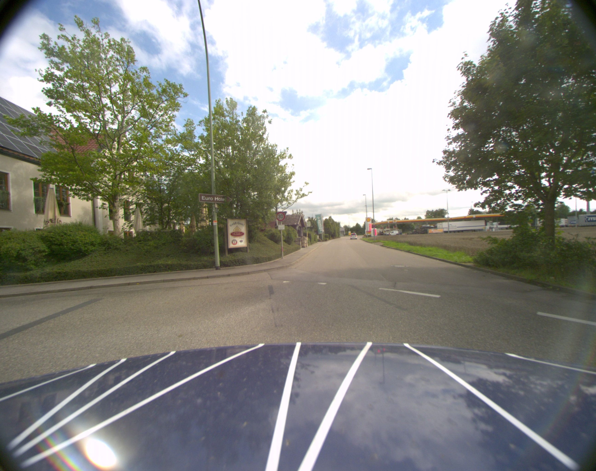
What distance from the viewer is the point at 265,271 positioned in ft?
30.6

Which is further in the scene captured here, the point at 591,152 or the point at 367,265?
the point at 367,265

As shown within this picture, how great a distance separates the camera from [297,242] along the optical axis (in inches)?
830

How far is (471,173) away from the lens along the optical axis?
8201mm

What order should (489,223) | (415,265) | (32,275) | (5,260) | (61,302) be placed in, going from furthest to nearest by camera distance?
(489,223) → (415,265) → (32,275) → (5,260) → (61,302)

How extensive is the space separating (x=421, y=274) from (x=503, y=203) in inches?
177

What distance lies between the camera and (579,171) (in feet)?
19.6

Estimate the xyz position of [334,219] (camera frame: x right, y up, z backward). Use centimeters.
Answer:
(1128, 581, -6713)

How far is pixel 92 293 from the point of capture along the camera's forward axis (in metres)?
6.64

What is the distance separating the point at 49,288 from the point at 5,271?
73.3 inches

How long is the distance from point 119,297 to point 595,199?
545 inches

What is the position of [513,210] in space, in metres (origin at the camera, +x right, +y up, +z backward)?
(8.71, 1.10, -8.51)

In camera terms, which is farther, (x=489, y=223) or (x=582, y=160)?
(x=489, y=223)

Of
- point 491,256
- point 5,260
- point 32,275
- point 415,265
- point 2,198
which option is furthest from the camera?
point 2,198

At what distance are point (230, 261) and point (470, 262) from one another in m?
11.7

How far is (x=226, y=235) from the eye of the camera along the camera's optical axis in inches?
380

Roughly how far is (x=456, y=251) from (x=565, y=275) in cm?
788

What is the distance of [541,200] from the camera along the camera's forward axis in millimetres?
7273

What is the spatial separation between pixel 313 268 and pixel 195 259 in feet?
18.9

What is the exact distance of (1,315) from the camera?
4863 mm

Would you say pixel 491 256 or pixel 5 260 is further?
pixel 491 256

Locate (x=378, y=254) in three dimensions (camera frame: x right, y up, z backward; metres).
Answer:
(6.53, -1.40, -17.20)

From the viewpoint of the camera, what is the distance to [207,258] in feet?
31.5
